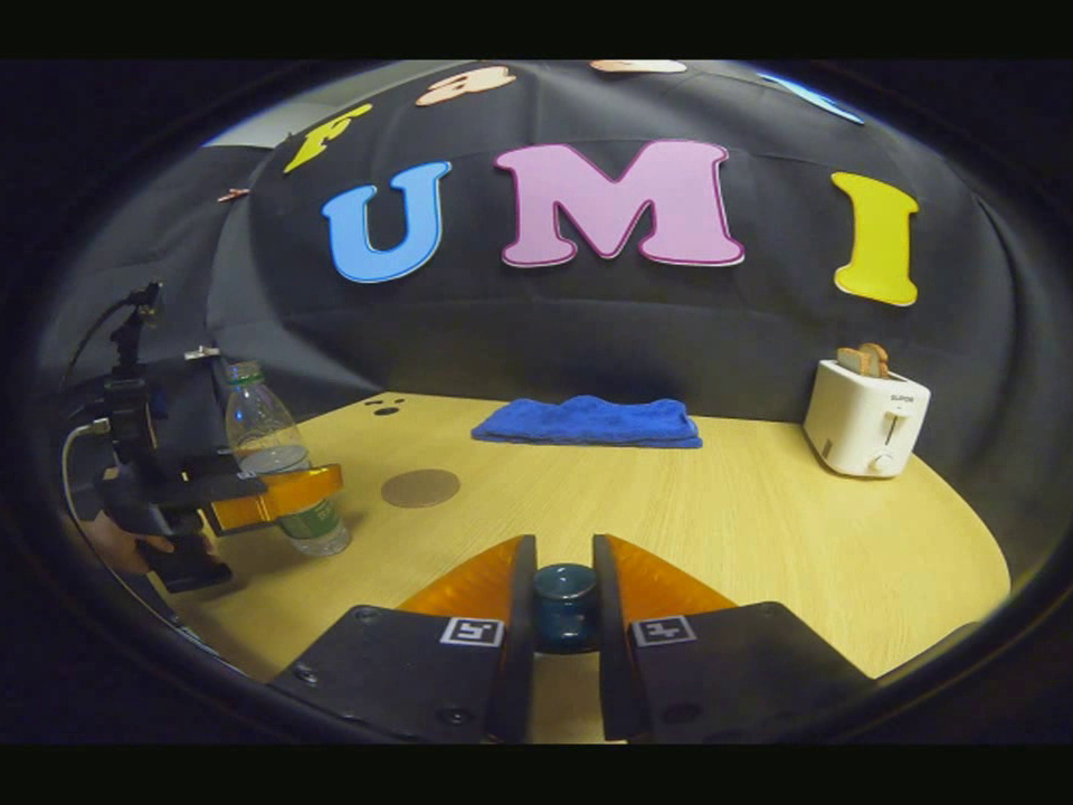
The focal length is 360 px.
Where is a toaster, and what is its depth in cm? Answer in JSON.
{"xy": [865, 409], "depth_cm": 32.1}
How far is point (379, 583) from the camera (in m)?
0.255
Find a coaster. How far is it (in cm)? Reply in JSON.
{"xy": [423, 488], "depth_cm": 42.2}
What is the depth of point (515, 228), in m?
0.524
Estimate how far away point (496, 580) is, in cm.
10.1
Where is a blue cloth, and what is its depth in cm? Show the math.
Position in the image: (587, 420)
Endpoints: (489, 417), (694, 423)
Size in pixels = sqrt((694 - 489)^2 + (423 - 417)^2) = 205 px
Physical size ≈ 33.7 cm
Distance = focal length * physical size / size in pixels = 360 * 33.7 / 205 = 59.2 cm
